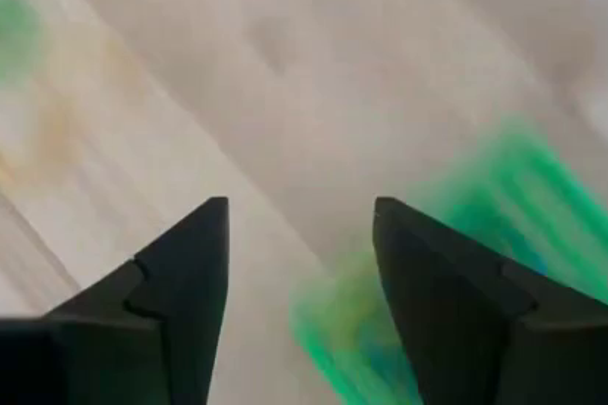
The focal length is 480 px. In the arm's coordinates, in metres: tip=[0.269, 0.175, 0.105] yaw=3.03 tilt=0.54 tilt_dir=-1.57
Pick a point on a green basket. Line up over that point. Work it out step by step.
Green basket: at (511, 199)
Spot straight below the gripper: (303, 220)
Error right in the image: about 0.099 m
Error up in the image: about 0.009 m
Image right, in the arm's axes = (cos(yaw), sin(yaw)) = (cos(3.03), sin(3.03)) = (-0.994, 0.111)
Image up, in the arm's axes = (-sin(yaw), cos(yaw)) = (-0.111, -0.994)
Move = error right * image right + error up * image up = 0.099 * (-0.994, 0.111) + 0.009 * (-0.111, -0.994) = (-0.099, 0.002) m
New position = tip + move = (0.269, 0.175) + (-0.099, 0.002) = (0.170, 0.177) m
Length of the move = sqrt((-0.099)^2 + 0.002^2) = 0.099 m
Lined up already (within 0.02 m)? 0.099 >= 0.02, so no
